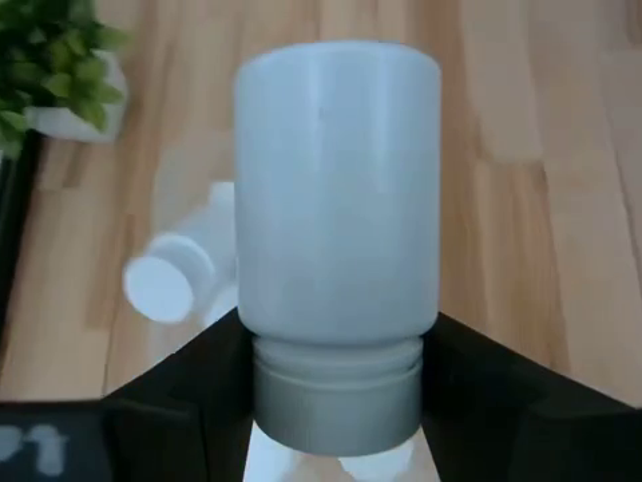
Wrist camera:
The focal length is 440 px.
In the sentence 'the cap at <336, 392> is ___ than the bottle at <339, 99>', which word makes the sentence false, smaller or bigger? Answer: bigger
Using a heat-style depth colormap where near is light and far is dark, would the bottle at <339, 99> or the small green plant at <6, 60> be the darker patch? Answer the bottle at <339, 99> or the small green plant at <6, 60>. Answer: the small green plant
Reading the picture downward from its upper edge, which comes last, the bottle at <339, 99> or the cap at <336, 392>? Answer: the cap
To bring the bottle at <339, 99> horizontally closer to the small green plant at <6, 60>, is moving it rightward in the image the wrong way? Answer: yes
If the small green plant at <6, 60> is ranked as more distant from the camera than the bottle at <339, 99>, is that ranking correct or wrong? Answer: correct
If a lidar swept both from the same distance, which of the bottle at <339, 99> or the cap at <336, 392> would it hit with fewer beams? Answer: the cap
